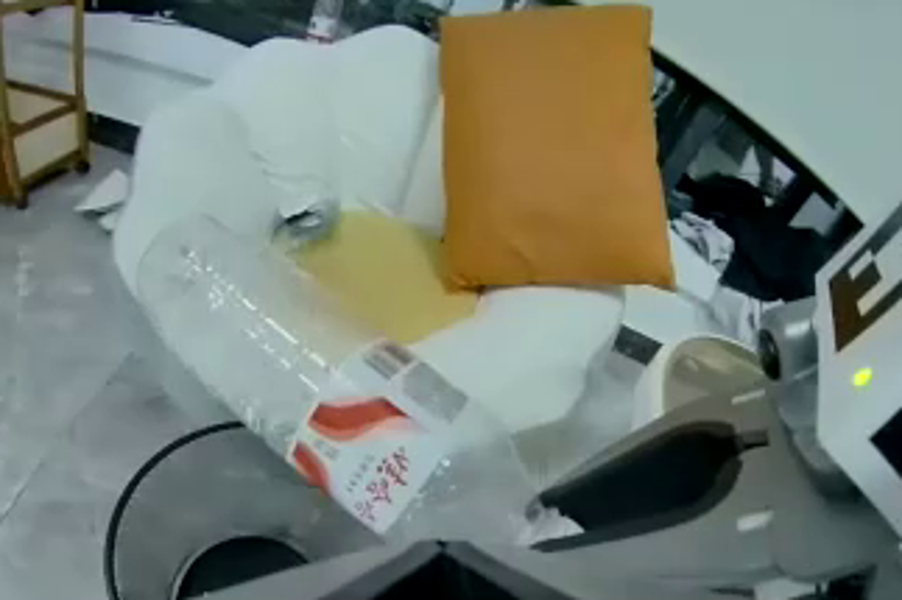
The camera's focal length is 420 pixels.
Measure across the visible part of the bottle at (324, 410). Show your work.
Actual size ≈ 5.9 cm
Edge pixels: (286, 458), (383, 339)
Size in pixels = sqrt((383 - 286)^2 + (458 - 339)^2) = 154 px
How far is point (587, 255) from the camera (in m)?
0.64
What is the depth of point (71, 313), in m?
0.63
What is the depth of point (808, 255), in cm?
99.2
